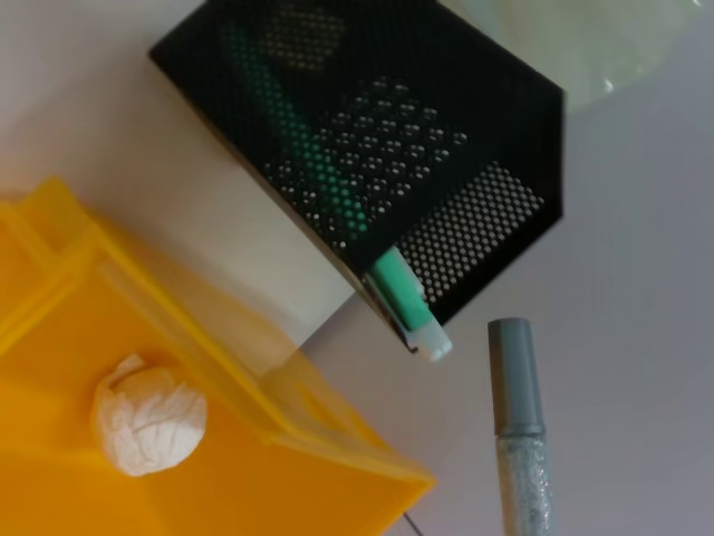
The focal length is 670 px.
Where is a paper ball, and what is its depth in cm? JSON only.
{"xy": [147, 415], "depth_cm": 29.8}
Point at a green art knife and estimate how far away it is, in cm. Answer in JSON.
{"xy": [399, 287], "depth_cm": 21.6}
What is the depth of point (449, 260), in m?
0.238
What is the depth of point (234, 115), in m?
0.200
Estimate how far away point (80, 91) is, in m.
0.210
